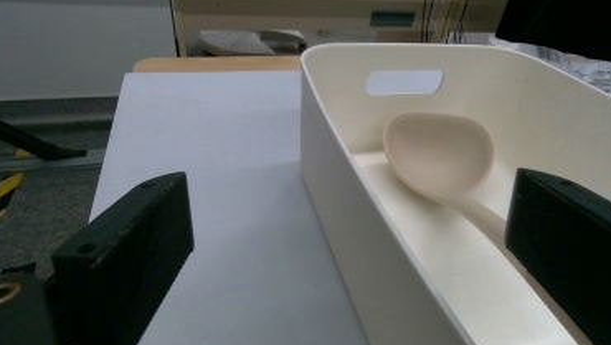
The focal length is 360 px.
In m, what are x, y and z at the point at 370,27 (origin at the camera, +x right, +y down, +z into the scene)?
(0.283, -0.629, 1.529)

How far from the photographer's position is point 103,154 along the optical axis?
3.956 feet

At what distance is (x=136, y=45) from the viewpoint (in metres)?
1.29

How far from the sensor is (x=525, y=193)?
0.293ft

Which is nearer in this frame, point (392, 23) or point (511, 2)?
point (511, 2)

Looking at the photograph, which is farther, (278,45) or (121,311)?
(278,45)

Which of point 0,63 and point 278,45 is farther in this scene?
point 278,45

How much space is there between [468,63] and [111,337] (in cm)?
30.8

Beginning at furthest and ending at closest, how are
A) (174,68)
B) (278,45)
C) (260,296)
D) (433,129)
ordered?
(278,45) > (174,68) > (433,129) > (260,296)

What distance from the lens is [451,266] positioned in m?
0.23

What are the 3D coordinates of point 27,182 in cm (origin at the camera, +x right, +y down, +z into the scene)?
(-85.5, 3.0, 110.6)

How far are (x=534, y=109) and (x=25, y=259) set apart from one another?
1115 millimetres

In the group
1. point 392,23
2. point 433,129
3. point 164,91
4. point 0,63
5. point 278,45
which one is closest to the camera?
point 433,129

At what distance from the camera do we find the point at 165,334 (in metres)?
0.18

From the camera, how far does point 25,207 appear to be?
1.03m

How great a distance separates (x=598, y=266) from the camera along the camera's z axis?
7.0 centimetres

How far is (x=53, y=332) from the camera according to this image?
48 mm

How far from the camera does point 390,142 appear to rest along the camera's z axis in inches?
10.88

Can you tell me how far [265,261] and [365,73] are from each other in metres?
0.16

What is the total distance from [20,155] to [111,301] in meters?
1.44

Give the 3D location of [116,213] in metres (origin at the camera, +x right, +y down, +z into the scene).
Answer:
(-0.038, 0.008, 0.072)

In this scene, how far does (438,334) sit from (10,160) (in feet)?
4.74

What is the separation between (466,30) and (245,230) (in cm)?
176.3
